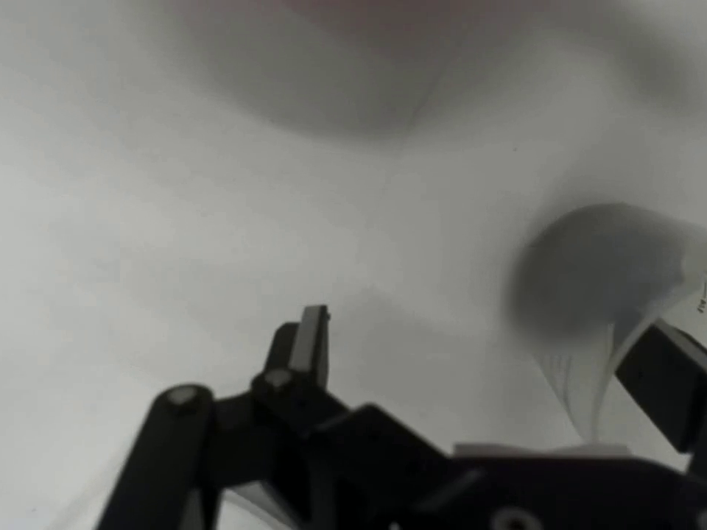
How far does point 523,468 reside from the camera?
92 millimetres

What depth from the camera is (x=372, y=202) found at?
0.673 ft

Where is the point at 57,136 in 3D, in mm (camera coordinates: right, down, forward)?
(-102, -45, 191)

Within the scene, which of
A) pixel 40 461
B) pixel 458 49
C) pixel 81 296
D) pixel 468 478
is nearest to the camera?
pixel 468 478

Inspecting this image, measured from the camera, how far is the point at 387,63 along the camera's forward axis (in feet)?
0.617

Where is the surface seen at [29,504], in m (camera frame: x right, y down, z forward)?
(-0.144, 0.107, 0.244)

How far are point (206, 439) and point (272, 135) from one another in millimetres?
124

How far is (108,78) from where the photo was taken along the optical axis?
0.608ft

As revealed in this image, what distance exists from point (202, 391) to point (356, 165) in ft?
0.373

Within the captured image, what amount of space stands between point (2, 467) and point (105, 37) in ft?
0.606

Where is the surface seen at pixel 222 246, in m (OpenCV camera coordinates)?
(-0.050, -0.007, 0.208)

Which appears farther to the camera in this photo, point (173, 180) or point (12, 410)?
point (12, 410)

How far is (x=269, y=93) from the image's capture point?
18.9 cm

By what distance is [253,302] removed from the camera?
21.7 centimetres

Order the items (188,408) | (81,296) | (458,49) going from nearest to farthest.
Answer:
(188,408) → (458,49) → (81,296)

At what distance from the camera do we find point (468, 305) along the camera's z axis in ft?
0.730

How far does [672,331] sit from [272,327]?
0.142 m

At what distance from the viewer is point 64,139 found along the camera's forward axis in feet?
0.627

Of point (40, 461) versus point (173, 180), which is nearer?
point (173, 180)

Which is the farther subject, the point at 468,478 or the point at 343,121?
the point at 343,121

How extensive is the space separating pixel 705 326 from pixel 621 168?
0.065 m

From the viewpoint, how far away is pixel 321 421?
10.0 cm

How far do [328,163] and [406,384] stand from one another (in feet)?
0.333
